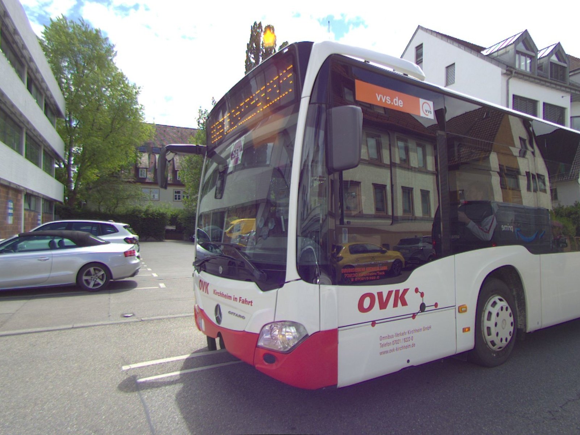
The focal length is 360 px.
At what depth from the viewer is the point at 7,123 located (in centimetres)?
2039

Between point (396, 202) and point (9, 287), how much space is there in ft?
26.6

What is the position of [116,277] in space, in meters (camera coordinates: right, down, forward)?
(-4.28, 1.43, 8.70)

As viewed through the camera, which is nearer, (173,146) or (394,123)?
(394,123)

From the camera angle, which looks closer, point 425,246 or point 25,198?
point 425,246

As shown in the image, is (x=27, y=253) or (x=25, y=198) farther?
(x=25, y=198)

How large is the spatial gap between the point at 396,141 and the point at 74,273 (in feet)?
26.3

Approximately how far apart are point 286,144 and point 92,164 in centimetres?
4245

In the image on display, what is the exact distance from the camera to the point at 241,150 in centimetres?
490

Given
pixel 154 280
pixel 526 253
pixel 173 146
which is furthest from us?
pixel 173 146

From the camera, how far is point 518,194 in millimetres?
7533

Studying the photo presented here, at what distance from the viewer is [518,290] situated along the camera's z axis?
4387mm

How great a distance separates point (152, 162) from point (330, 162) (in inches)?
2412

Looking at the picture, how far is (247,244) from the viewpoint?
14.6 ft

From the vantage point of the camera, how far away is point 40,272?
7642mm

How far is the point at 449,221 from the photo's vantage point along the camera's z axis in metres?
3.78

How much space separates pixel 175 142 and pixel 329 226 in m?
65.3

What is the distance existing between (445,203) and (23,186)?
74.0ft

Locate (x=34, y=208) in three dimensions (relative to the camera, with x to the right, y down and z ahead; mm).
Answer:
(-17688, -596, 24299)

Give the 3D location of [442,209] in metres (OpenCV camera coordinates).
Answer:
(1.60, -0.08, 3.79)

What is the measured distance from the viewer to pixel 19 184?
18.4 meters

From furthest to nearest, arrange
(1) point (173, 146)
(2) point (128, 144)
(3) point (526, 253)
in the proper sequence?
(1) point (173, 146) > (2) point (128, 144) > (3) point (526, 253)

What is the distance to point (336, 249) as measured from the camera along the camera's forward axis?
2.88m
